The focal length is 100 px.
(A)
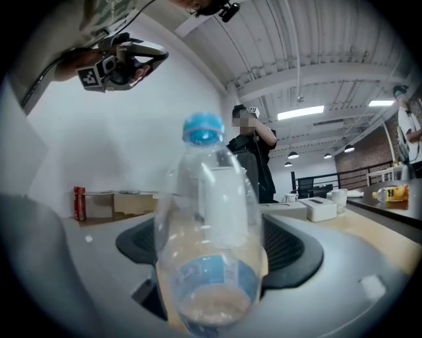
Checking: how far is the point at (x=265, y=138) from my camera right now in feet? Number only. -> 2.2
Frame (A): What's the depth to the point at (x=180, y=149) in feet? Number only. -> 2.6
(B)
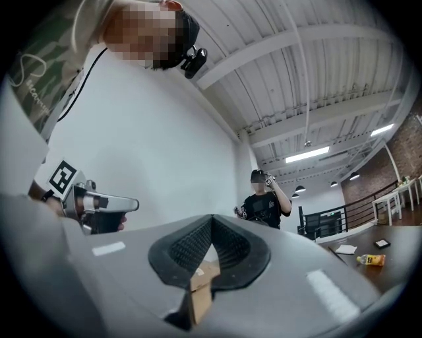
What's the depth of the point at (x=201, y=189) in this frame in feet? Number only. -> 3.1
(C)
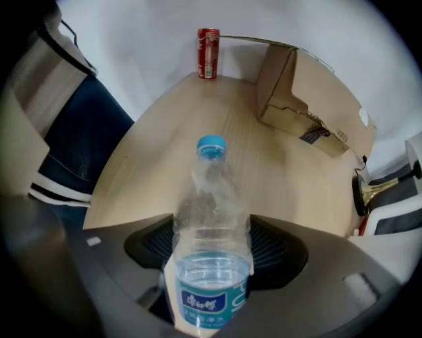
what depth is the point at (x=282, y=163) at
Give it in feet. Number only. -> 0.7
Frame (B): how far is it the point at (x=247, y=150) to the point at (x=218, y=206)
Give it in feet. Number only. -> 4.2
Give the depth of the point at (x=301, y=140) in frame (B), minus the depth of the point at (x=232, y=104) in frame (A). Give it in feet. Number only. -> 2.1
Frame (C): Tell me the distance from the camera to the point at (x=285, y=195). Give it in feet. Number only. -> 0.6
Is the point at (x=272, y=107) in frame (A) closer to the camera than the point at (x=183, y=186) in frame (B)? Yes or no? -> no
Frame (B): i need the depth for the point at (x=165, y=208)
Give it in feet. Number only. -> 2.0
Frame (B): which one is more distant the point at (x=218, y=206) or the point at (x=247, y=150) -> point at (x=247, y=150)
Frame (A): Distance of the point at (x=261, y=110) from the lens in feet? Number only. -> 8.3
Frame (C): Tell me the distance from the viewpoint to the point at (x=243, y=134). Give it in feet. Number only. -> 0.8
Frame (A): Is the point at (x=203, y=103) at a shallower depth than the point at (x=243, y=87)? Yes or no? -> yes
